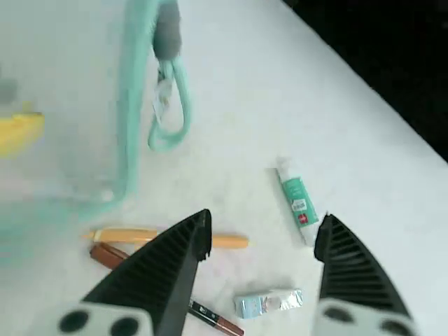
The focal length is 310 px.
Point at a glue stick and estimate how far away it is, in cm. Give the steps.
Position in the image: (305, 217)
Opposite edges: (290, 204), (309, 196)
Apparent span = sqrt((309 - 290)^2 + (204 - 196)^2) = 21 px
Physical span ≈ 2.1 cm
Depth = focal length * physical span / apparent span = 310 * 2.1 / 21 = 31.0 cm
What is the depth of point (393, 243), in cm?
35.0
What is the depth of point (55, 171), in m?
0.275
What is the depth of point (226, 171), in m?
0.316
